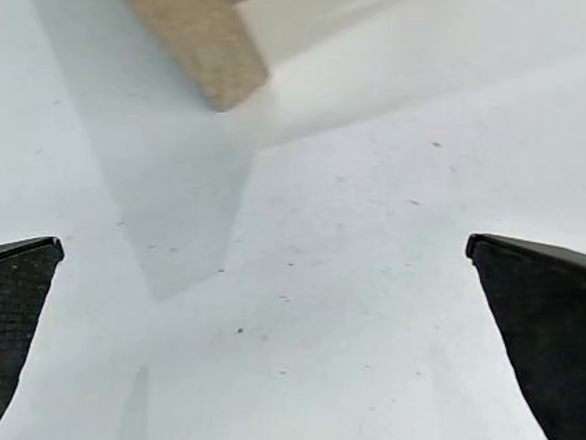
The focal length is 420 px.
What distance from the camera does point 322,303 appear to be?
0.493 feet

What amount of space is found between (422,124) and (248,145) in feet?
0.224

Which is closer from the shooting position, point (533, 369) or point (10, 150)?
point (533, 369)

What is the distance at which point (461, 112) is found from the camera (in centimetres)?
16.3

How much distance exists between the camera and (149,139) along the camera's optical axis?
17.5cm

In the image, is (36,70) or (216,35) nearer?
(216,35)

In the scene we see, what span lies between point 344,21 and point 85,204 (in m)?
0.133

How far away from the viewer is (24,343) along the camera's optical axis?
0.083 m

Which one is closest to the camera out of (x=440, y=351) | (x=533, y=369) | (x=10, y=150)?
(x=533, y=369)

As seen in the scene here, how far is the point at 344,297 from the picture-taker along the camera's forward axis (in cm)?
15.0

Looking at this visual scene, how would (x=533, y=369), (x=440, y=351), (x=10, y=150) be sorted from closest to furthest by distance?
(x=533, y=369) < (x=440, y=351) < (x=10, y=150)

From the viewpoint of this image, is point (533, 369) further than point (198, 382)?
No

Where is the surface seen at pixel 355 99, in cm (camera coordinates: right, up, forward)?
(2.5, 4.8, 16.9)

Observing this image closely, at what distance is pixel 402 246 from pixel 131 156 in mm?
116

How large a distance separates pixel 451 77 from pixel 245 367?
13.5 cm

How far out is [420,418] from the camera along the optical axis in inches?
5.39

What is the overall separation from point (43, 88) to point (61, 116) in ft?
0.062

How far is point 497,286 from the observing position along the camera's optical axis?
9.1 centimetres

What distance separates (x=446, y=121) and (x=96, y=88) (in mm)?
149

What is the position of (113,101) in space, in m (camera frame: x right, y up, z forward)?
(-0.080, 0.053, 0.181)

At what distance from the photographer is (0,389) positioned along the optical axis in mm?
74

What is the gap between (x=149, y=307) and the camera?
0.156 m

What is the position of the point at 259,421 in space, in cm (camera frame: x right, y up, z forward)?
(-1.2, -6.9, 14.2)
